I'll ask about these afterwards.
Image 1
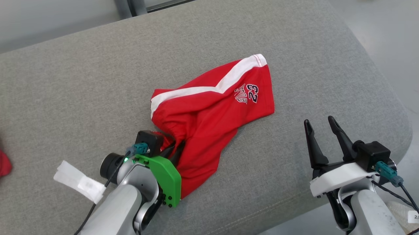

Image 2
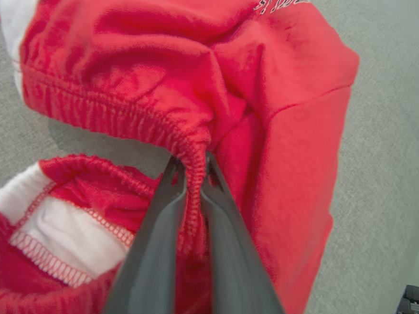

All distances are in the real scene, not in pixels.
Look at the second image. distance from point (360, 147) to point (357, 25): 0.169 metres
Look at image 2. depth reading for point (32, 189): 0.099 metres
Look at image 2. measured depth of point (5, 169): 0.095 metres
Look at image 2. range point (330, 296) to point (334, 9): 0.279 metres
